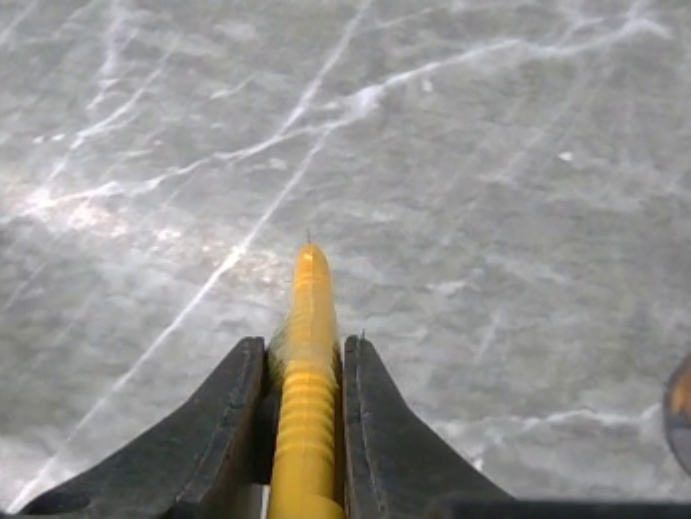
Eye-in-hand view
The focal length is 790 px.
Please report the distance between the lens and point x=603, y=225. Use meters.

0.374

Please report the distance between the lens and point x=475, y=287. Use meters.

0.377

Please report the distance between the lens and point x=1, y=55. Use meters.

0.429

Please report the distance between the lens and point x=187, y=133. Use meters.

0.408

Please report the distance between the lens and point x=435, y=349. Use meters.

0.375

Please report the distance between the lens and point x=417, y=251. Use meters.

0.383

